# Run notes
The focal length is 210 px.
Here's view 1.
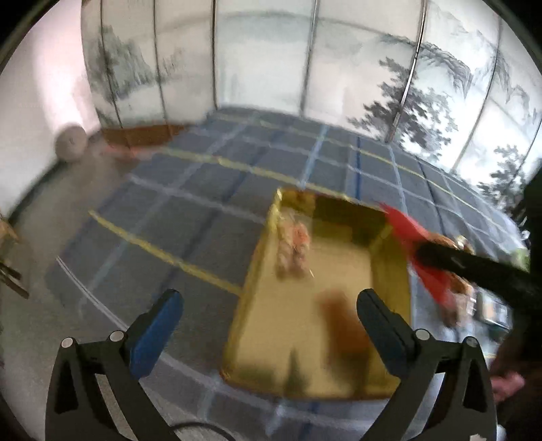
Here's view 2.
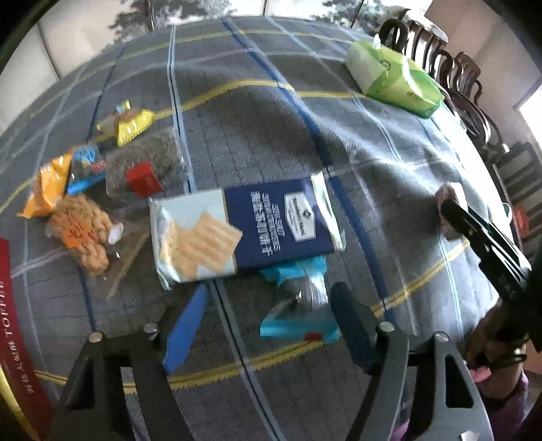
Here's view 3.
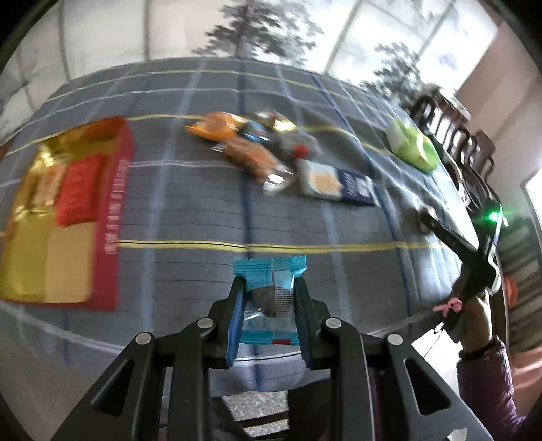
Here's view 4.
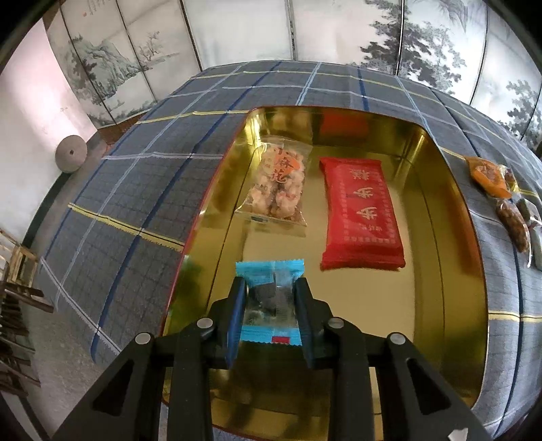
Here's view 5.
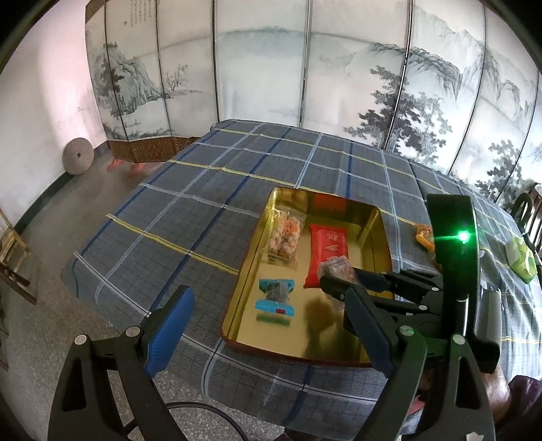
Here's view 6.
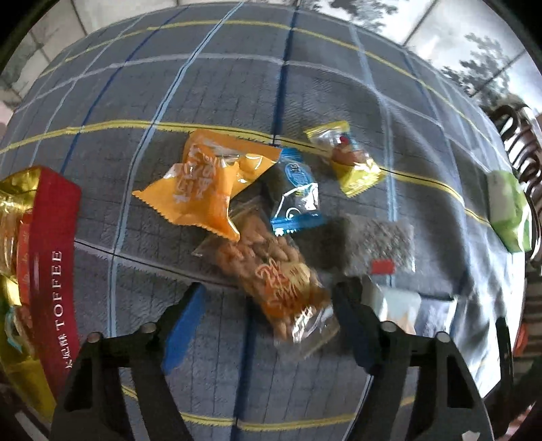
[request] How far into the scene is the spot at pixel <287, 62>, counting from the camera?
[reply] 16.5 centimetres
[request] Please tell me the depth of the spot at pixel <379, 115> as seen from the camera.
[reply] 15.8 centimetres
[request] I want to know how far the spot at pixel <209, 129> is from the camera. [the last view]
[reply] 14.1 centimetres
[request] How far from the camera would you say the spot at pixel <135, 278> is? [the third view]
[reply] 16.8 centimetres
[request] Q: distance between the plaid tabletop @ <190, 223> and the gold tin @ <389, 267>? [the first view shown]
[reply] 28.5 centimetres
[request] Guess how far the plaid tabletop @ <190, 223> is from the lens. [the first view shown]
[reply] 28.4 centimetres
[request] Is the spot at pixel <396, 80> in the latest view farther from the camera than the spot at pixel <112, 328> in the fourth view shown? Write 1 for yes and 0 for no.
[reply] 1
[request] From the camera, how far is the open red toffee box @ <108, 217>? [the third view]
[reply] 15.5 centimetres
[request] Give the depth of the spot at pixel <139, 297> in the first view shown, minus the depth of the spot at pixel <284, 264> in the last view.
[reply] 9.5 centimetres
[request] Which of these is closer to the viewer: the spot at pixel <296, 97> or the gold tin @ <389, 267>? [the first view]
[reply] The gold tin @ <389, 267>
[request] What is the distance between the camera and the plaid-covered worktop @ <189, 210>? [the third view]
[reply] 21.3 centimetres
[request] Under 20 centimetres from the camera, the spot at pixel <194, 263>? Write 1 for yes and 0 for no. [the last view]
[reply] 1
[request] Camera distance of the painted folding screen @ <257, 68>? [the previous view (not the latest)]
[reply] 85.7 centimetres
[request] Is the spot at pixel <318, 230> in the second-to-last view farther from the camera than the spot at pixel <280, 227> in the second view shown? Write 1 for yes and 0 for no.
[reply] 1
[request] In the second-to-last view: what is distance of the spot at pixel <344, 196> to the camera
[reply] 39.0 centimetres
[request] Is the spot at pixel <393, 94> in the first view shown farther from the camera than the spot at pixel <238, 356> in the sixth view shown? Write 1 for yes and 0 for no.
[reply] 1
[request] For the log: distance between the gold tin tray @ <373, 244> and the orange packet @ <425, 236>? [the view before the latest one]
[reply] 11.2 centimetres
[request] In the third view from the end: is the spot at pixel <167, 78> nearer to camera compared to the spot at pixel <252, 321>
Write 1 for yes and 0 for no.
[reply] 0
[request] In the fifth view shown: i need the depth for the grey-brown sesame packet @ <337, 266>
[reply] 20.5 centimetres
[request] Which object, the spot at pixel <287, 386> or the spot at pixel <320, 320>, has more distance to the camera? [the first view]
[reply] The spot at pixel <320, 320>
